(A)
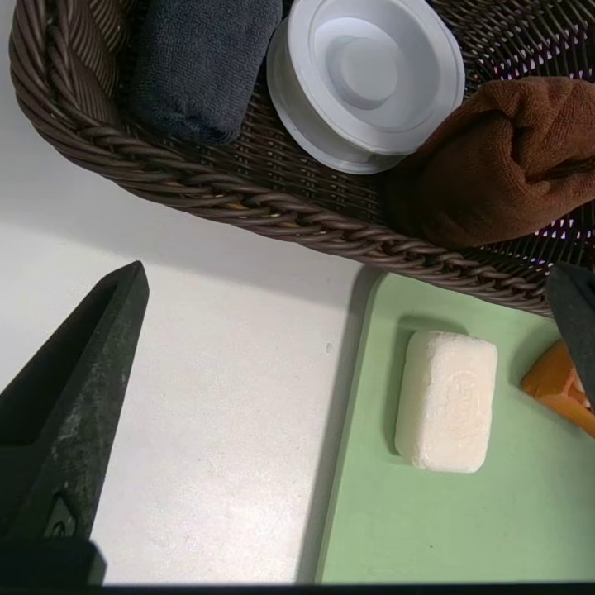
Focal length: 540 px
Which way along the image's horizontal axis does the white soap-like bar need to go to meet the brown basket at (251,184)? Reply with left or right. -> Left.
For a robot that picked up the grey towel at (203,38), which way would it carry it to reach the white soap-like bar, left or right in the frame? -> Right.
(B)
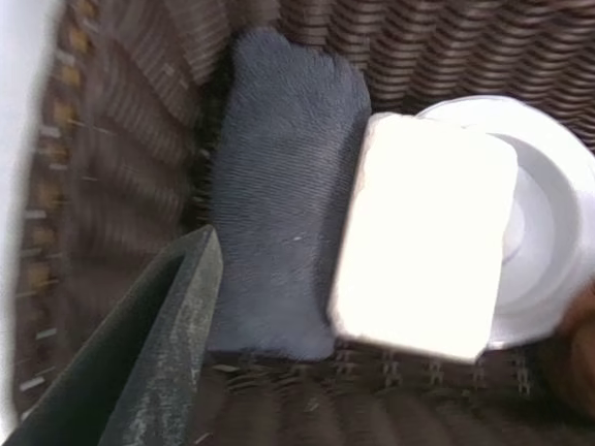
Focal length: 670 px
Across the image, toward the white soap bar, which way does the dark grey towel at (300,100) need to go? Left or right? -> Right.
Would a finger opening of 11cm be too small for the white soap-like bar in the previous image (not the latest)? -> No.
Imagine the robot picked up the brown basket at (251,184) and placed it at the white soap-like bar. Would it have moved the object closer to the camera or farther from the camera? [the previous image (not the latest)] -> Farther.
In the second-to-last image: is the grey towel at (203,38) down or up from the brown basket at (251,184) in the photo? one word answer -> Up.
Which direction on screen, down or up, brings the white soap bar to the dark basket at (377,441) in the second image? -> Down.
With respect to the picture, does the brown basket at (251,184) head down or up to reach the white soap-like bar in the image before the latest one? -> Down.
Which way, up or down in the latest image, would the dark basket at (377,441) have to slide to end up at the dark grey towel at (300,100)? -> Up.
